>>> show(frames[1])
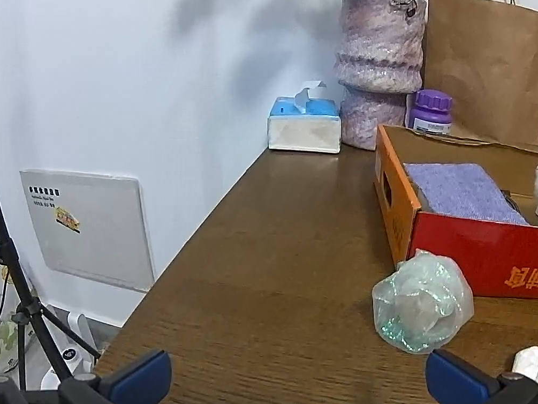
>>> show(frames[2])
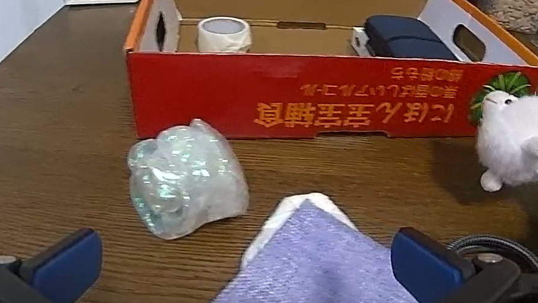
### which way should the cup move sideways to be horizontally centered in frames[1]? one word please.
left

